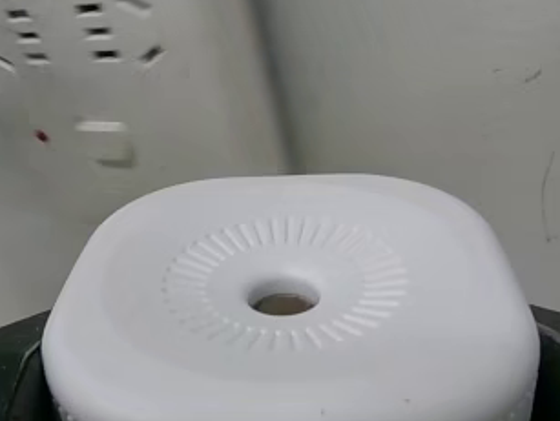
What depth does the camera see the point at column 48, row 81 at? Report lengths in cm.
19.3
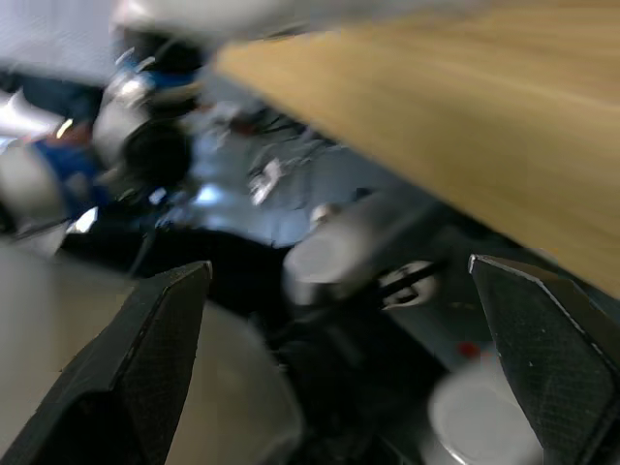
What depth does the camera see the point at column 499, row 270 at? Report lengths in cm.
9.0
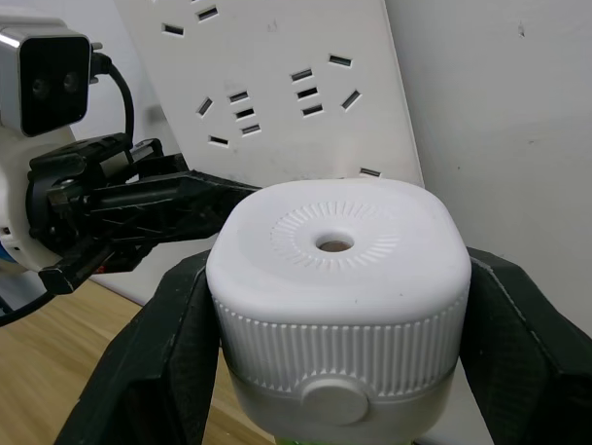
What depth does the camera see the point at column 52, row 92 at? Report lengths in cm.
15.1
